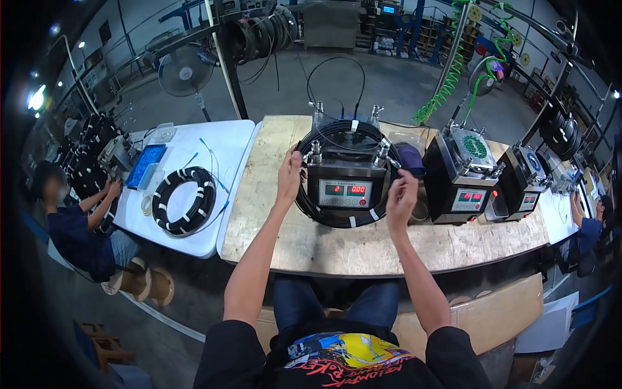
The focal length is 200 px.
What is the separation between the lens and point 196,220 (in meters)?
0.64

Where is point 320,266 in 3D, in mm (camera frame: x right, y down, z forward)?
(-14, 273, 599)

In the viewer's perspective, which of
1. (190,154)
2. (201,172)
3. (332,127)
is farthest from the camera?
(190,154)

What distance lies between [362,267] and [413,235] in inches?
8.87

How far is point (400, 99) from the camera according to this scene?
8.023 feet

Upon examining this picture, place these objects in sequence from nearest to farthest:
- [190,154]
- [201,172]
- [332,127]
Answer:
[332,127], [201,172], [190,154]

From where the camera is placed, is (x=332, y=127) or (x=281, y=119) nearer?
(x=332, y=127)

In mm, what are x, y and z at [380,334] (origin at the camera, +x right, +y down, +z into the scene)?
(166, 449, 438)

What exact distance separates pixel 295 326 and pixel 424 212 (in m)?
0.61

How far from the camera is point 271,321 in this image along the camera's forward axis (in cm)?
56.1

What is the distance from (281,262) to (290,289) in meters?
0.14

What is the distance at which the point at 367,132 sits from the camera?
47.8 centimetres

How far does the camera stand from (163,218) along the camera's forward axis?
2.191ft

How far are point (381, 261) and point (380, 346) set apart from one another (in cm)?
30.4

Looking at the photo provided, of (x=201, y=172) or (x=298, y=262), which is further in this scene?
(x=201, y=172)

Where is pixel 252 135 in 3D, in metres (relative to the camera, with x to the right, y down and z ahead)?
(-0.358, -0.232, 0.937)

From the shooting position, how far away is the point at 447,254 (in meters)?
0.60

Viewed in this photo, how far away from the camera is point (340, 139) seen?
1.688ft

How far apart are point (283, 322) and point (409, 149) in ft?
2.56

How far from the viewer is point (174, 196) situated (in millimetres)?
748

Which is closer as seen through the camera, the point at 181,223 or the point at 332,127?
the point at 332,127

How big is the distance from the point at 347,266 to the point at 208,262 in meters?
1.27

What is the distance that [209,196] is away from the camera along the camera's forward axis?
0.71m
